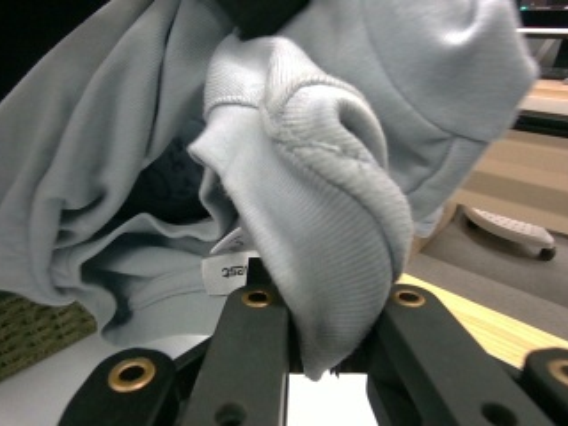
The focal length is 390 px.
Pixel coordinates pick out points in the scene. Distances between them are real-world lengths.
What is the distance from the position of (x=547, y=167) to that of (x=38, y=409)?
1.331 m

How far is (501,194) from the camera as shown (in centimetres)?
126.4

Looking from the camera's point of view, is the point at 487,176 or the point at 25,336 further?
the point at 487,176

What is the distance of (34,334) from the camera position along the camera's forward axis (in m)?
0.311

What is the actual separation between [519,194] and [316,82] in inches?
54.22

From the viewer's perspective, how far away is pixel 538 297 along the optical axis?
136.3 centimetres

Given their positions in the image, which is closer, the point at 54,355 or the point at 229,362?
the point at 229,362

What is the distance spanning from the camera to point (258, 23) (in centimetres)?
9.4

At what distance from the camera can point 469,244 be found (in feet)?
5.549

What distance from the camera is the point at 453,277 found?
145.7 centimetres

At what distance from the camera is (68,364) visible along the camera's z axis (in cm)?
31.9

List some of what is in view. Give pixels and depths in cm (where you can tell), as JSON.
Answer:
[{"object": "garment", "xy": [320, 203], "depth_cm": 6.8}, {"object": "small white label", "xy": [226, 270]}]

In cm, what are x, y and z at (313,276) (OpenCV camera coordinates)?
(0.5, 1.2, 7.1)

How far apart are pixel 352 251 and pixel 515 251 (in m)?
1.865

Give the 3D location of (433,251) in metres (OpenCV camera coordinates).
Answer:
(0.630, 0.160, 1.631)

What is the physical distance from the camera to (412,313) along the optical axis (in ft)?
0.230

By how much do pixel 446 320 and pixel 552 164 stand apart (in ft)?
4.349

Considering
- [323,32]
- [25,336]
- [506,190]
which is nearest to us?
[323,32]
